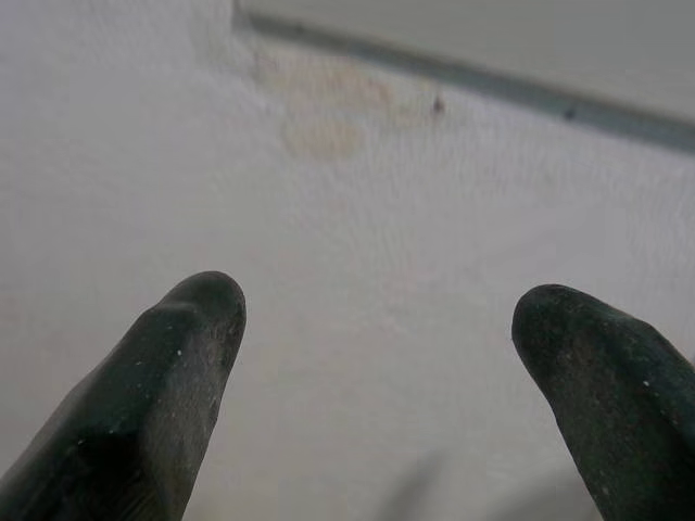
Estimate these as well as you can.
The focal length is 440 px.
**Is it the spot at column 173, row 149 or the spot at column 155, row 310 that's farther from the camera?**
the spot at column 173, row 149

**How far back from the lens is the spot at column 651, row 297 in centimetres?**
21.4 centimetres

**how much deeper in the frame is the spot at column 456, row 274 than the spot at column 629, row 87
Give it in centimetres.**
6.0 centimetres

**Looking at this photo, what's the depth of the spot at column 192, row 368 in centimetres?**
7.1 centimetres

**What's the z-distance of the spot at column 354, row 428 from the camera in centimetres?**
30.3 centimetres

